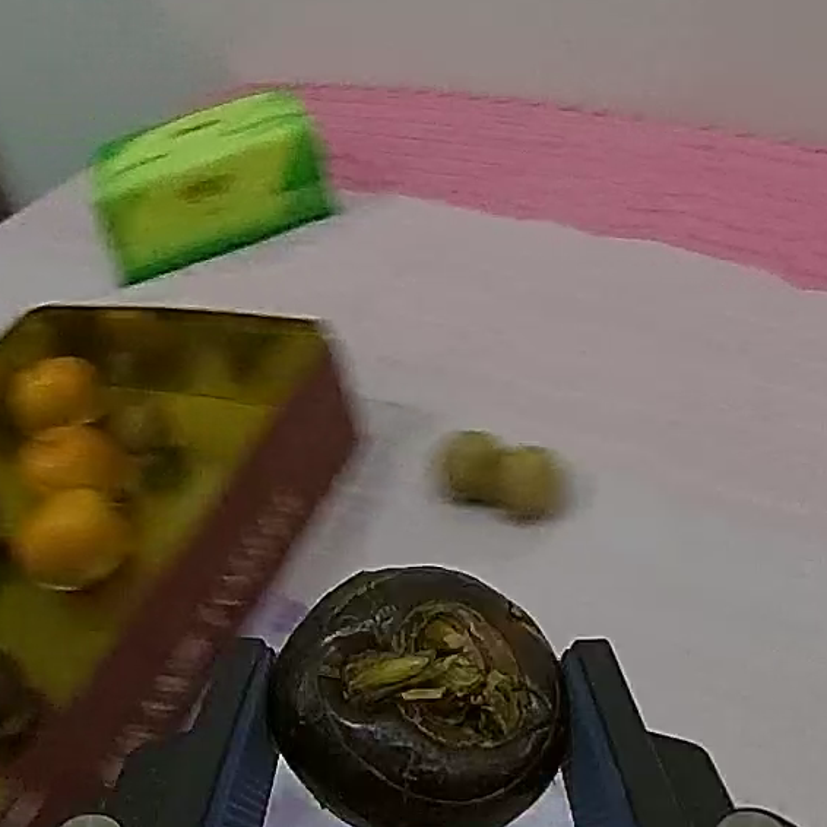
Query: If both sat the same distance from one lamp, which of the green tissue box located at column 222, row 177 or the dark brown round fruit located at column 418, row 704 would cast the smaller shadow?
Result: The dark brown round fruit
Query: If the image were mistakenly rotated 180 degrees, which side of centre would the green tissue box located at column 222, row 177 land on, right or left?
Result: Right
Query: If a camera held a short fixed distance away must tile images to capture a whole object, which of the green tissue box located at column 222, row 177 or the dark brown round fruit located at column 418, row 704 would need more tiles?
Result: The green tissue box
